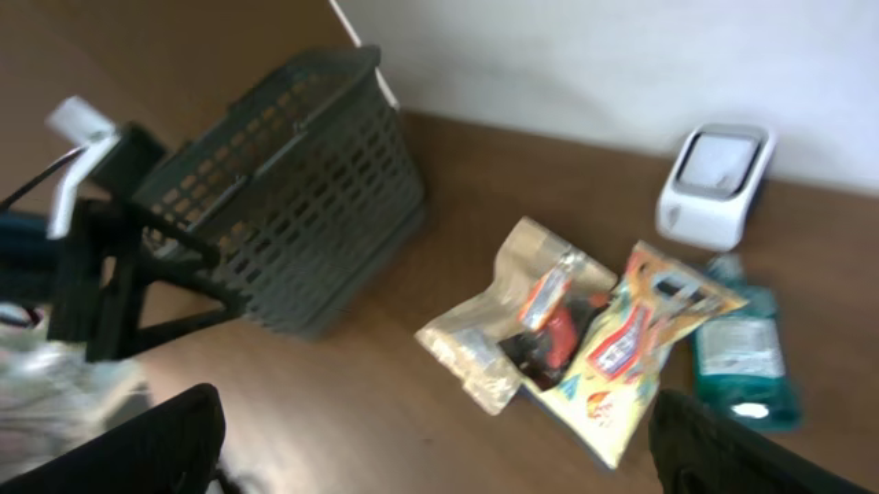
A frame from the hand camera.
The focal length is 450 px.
In a vertically flipped version of this photo, is the teal bottle at x=743, y=383 on the right or left? right
If this picture were rotated 90 degrees counterclockwise, which of the teal bottle at x=743, y=383 or the snack packet at x=669, y=299 would be further left? the snack packet
Because of the snack packet at x=669, y=299, which side of the frame is the safe lane, left or right? left
